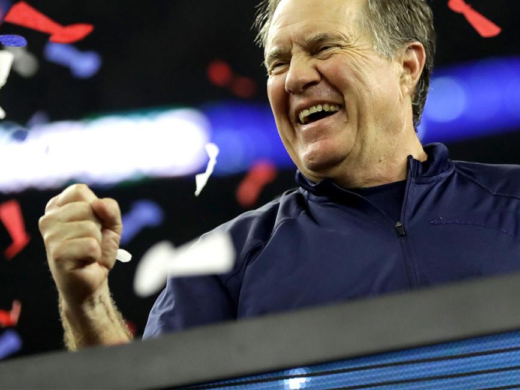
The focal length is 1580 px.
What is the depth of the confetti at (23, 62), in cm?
425.4
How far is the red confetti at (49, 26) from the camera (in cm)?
432.0
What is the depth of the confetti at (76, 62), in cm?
426.2
